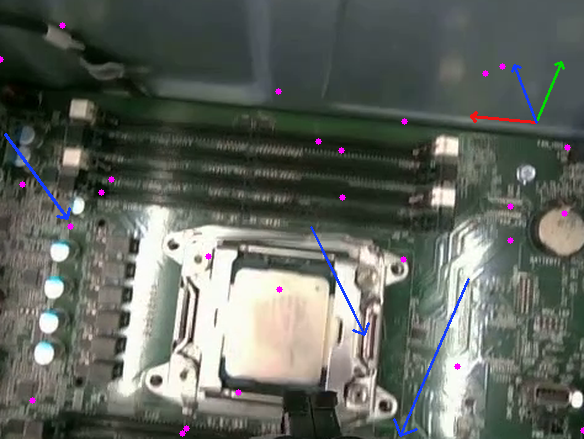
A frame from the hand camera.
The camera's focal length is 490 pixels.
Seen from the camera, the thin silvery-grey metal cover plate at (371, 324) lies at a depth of 19.6 cm.
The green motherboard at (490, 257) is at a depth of 20.7 cm.
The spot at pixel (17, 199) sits 20.5 cm from the camera.
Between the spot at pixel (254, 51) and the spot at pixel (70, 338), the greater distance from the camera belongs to the spot at pixel (70, 338).
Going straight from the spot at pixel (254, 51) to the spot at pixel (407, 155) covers 8.0 cm.
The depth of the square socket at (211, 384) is 19.2 cm.
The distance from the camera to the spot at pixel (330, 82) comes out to 18.5 cm.
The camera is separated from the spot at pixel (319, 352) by 19.3 cm.
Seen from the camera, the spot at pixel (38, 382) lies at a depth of 19.6 cm.
